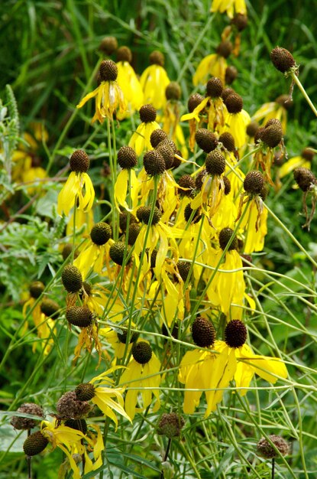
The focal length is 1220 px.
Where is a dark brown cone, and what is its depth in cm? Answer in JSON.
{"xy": [27, 421], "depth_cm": 70.2}
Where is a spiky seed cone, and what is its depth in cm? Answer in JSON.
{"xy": [72, 406], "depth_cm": 65.3}
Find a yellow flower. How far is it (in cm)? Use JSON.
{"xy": [141, 378], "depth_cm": 65.8}
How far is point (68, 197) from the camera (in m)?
0.693
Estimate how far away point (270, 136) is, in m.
0.706
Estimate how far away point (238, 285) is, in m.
0.711
